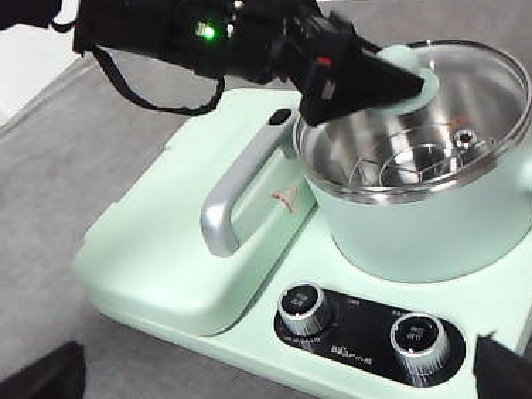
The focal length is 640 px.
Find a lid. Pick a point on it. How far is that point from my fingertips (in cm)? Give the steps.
Where the fingertips would meet: at (284, 360), depth ≈ 12.3 cm
Lid: at (362, 167), depth ≈ 45.2 cm
Forward = object depth - fingertip depth = 45.2 - 12.3 = 32.9 cm
Right of the fingertips ≈ 5.9 cm
Down from the fingertips ≈ -5.8 cm
Distance = √(forward² + right² + down²) = √(32.9² + 5.9² + (-5.8)²) = 33.9 cm
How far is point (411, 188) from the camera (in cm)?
38.0
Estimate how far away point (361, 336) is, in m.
0.422
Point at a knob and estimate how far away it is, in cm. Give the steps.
Location: (419, 343)
Opposite edges: (406, 314), (435, 372)
Size in the image = √((435 - 406)² + (372 - 314)²) = 65 px
Physical size ≈ 3.8 cm
Distance = focal length · physical size / size in the image = 640 · 3.8 / 65 = 37.4 cm
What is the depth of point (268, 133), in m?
0.495
